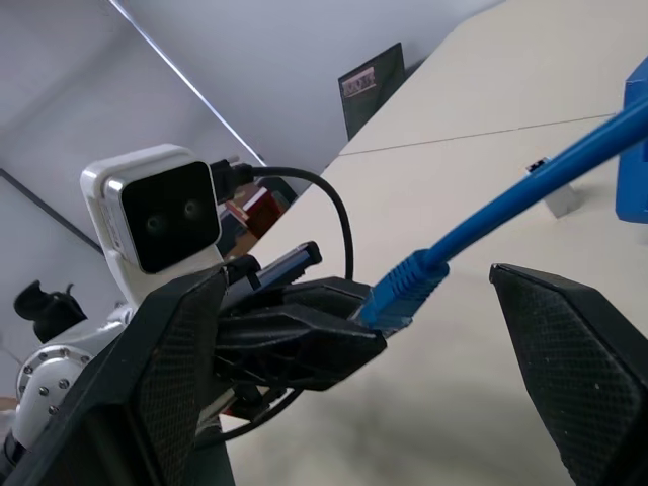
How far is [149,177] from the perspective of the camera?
0.146m

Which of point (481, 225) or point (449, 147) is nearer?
point (481, 225)

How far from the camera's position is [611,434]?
6.1cm

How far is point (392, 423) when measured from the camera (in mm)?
229

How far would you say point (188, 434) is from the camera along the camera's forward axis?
0.244ft

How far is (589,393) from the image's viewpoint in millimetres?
65

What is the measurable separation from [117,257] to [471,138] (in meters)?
0.362

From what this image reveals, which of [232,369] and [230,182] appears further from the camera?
[230,182]

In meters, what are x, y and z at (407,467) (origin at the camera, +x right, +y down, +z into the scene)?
(0.046, 0.116, 0.204)

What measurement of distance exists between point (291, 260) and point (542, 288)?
0.119 m

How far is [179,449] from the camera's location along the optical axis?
2.76 inches

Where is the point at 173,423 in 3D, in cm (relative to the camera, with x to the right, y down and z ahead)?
(-2.5, 3.1, 6.8)

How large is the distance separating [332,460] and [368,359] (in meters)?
0.172

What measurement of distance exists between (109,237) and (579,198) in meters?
0.271

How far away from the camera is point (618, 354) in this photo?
0.198 ft

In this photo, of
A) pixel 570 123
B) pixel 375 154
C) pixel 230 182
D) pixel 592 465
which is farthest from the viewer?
pixel 375 154

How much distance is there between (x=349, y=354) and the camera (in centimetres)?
10.1

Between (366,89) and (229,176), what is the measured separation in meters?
1.154

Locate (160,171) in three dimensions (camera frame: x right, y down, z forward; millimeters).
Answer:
(-59, -27, 149)

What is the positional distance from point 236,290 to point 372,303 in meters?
0.077

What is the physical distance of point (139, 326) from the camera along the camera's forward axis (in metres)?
0.068

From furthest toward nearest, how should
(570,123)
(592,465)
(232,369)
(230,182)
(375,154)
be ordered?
(375,154), (570,123), (230,182), (232,369), (592,465)

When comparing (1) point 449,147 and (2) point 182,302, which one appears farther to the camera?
(1) point 449,147
